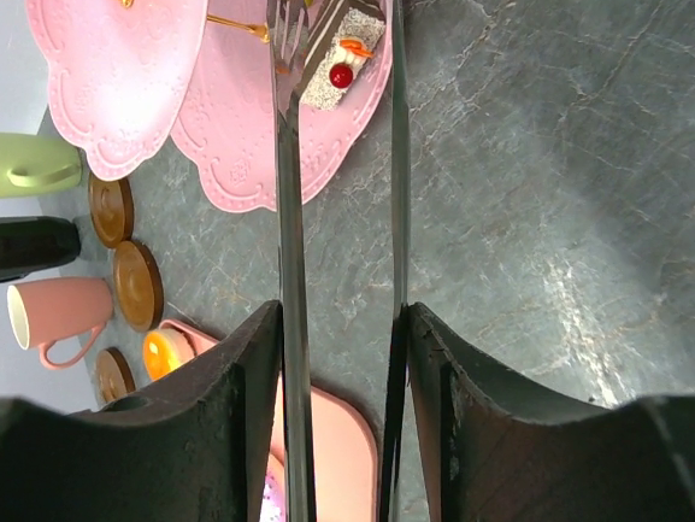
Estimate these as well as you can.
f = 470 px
[INFO] farther one between the surface at column 263, row 279 and the surface at column 129, row 367: the surface at column 129, row 367
[INFO] farther from viewpoint the surface at column 211, row 279 vs the surface at column 107, row 306: the surface at column 107, row 306
[INFO] camera-to-surface at column 258, row 490 distance: 4.5 inches
[INFO] camera depth of the surface at column 208, row 125: 15.6 inches
[INFO] point-to-point distance the surface at column 129, row 367–the surface at column 211, row 279: 10.7 inches
[INFO] the surface at column 165, row 496 depth from viewpoint: 2.3 inches
